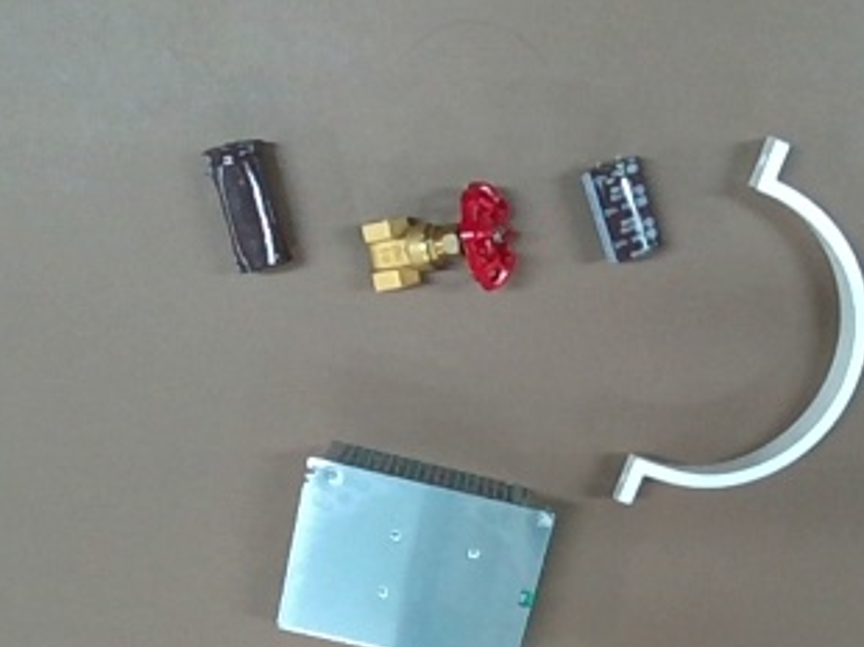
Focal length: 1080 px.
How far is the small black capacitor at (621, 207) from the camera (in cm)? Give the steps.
Real size ≈ 4.8 cm
Endpoints: (608, 163), (637, 259)
Size in the image = √((637 - 608)² + (259 - 163)²) = 100 px
Depth = focal length · real size / size in the image = 1080 · 4.8 / 100 = 51.8 cm
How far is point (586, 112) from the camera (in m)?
0.539
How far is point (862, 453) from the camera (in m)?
0.591
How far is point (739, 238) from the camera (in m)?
0.557
